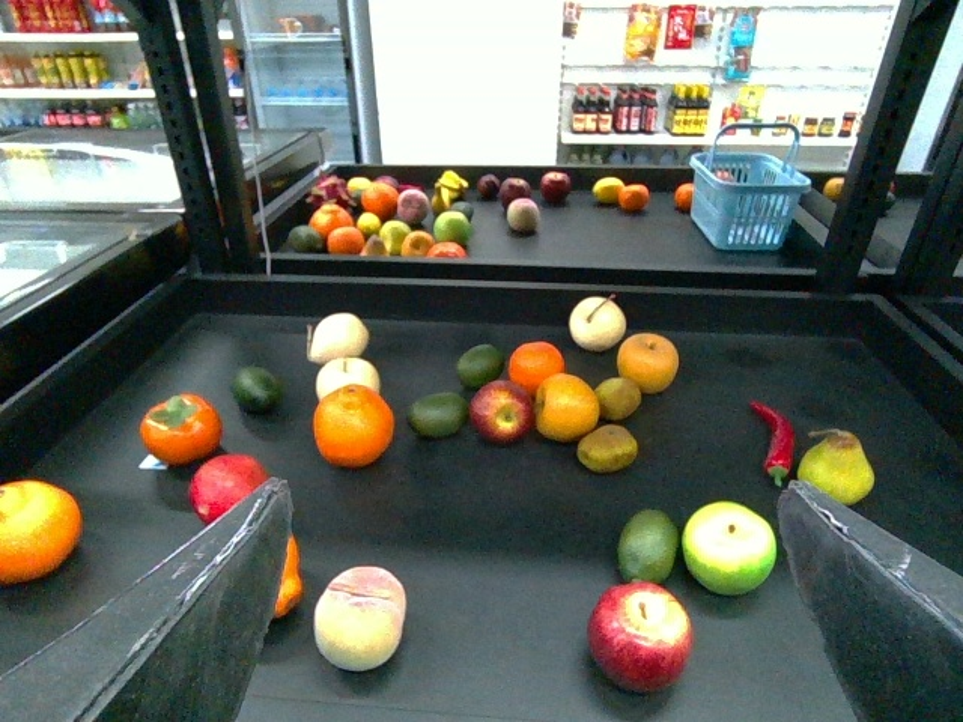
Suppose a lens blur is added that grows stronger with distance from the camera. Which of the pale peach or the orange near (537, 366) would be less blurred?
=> the pale peach
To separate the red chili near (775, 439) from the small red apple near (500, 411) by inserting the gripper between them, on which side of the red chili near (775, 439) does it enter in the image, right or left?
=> left
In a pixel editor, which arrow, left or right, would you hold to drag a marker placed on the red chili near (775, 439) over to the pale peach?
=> left
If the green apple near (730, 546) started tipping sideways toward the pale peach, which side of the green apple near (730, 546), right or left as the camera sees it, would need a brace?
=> left
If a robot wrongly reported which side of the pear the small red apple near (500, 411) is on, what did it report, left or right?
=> right
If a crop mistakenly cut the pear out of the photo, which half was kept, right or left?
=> left
